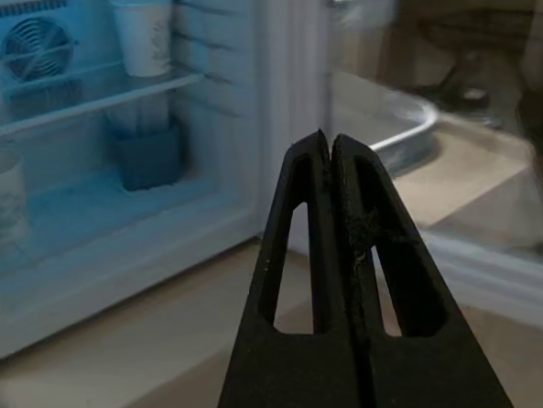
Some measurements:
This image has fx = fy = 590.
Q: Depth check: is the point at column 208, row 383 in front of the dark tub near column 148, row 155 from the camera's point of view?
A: Yes
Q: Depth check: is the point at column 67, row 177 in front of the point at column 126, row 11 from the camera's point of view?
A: No
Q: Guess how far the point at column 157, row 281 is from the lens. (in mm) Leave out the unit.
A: 675
